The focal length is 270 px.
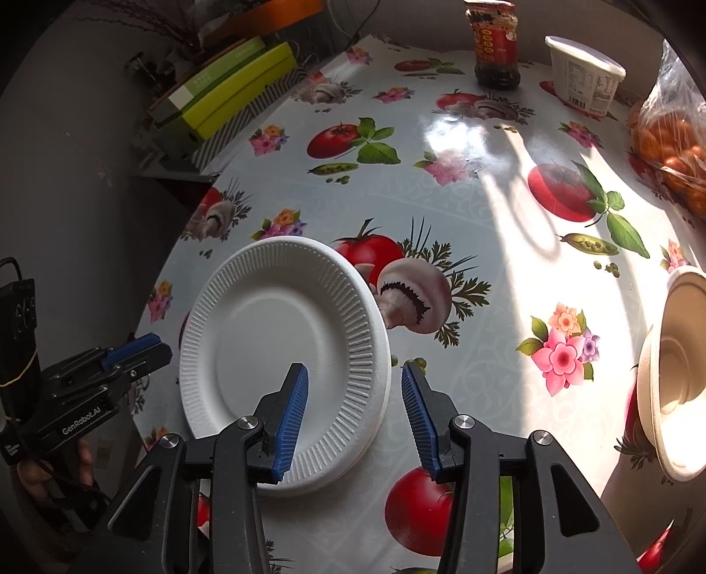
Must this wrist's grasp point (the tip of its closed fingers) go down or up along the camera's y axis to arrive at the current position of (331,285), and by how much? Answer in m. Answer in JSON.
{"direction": "up", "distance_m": 0.045}

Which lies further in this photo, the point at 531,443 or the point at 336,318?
the point at 336,318

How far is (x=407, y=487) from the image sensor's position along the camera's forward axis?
130 millimetres

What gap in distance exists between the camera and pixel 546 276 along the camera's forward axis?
0.148 m

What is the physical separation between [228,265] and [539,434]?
0.724 feet

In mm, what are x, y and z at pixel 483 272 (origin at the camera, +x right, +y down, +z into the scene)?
(87, -19, 165)

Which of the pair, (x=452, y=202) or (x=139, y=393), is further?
(x=139, y=393)

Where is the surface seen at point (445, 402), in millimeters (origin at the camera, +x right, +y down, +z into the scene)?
(34, 37, 89)

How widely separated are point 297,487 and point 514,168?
0.953 ft

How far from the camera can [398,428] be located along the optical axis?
0.147 metres

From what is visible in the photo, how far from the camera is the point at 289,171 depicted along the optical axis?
27.7 cm

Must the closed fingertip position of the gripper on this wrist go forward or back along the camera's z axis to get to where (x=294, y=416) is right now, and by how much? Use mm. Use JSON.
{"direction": "back", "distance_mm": 43}

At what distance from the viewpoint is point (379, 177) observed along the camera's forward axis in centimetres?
22.7

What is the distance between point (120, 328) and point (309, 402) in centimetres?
108.0

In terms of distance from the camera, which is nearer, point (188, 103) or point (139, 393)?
point (139, 393)

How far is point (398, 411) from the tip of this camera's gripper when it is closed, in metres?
0.046

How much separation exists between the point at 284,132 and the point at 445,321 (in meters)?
0.326

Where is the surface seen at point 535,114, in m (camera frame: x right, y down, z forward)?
(0.213, -0.217, 0.205)

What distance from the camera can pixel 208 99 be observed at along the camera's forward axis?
318 mm

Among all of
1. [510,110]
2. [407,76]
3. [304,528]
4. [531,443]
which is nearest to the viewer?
[531,443]

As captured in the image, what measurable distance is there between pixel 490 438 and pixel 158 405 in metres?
0.298

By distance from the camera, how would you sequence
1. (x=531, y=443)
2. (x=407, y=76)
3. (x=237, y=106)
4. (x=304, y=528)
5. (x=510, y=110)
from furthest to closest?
(x=237, y=106) > (x=407, y=76) > (x=510, y=110) > (x=304, y=528) > (x=531, y=443)

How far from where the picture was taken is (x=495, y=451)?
6.1 cm

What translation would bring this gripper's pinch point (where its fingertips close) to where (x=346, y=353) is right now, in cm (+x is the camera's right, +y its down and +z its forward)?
(-0.5, -0.6, 2.3)

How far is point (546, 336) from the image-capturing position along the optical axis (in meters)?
0.135

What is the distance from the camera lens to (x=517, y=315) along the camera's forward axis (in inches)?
5.78

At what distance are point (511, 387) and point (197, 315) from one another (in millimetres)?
235
